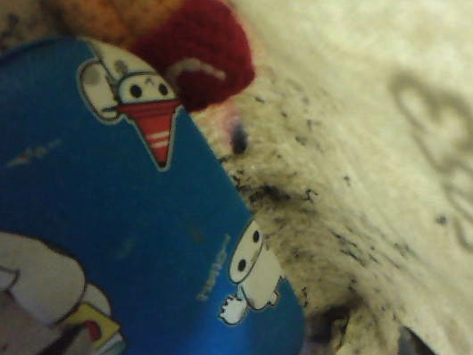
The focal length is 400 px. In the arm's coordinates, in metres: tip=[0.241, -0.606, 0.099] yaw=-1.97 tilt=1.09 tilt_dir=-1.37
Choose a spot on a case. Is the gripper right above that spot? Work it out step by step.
Case: pixel (120, 241)
Going straight down, the gripper lands at: (170, 314)
Offset right in the image ≈ -0.015 m
Offset up in the image ≈ 0.020 m
Image right, in the arm's axes = (cos(yaw), sin(yaw)) = (cos(-1.97), sin(-1.97)) = (-0.389, -0.921)
Image up, in the arm's axes = (-sin(yaw), cos(yaw)) = (0.921, -0.389)
Move = offset right · image right + offset up · image up = -0.015 · (-0.389, -0.921) + 0.020 · (0.921, -0.389) = (0.024, 0.006) m
Goal = tip + move = (0.241, -0.606) + (0.024, 0.006) = (0.265, -0.600) m
Length of the move = √(0.024² + 0.006²) = 0.025 m
Lined up (within 0.02 m)? 0.025 ≥ 0.02, so no
